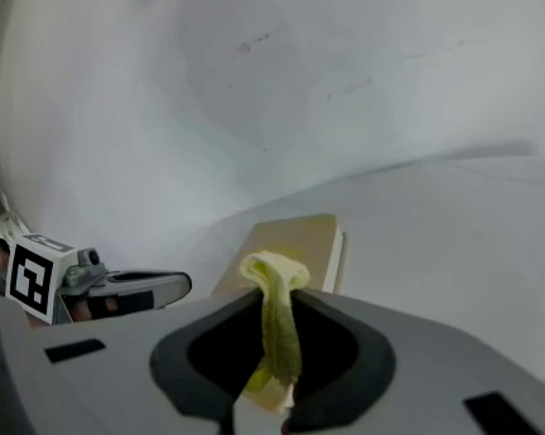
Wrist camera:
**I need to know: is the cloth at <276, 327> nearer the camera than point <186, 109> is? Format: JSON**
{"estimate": true}

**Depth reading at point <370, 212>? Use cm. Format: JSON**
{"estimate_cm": 27.5}

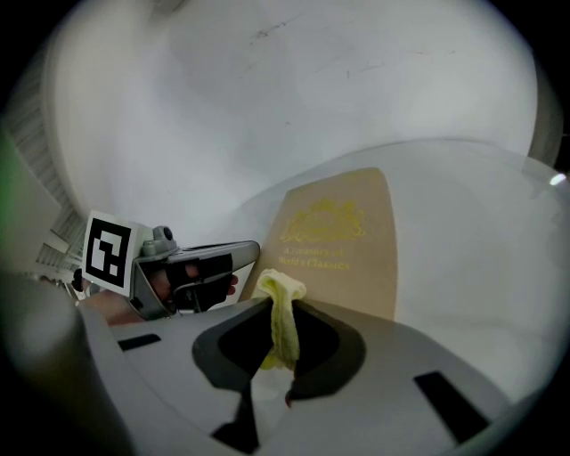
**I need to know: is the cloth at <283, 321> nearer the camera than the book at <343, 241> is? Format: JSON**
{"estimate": true}

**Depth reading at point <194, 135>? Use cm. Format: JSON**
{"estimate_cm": 27.4}

